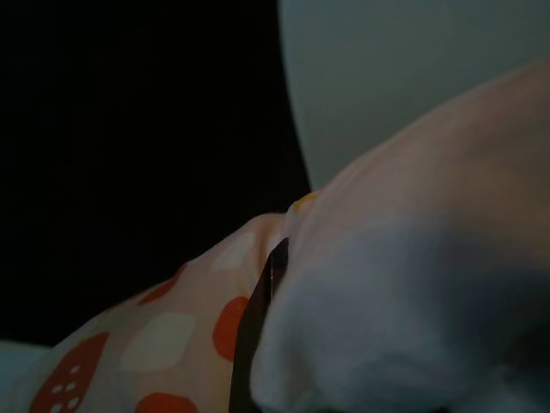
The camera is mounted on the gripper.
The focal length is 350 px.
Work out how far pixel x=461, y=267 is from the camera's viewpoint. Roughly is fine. ~6 cm
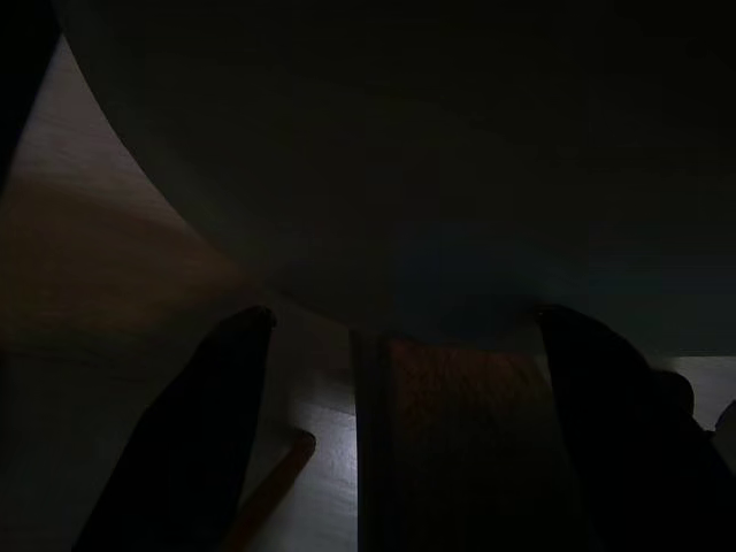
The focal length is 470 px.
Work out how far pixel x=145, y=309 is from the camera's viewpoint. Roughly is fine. ~53 cm
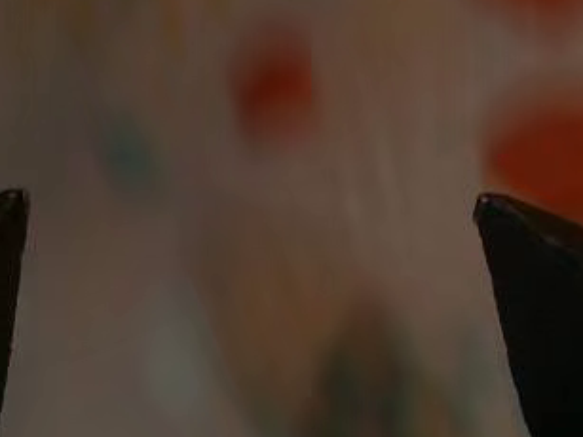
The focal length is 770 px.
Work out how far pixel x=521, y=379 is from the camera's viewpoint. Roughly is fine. ~10 cm
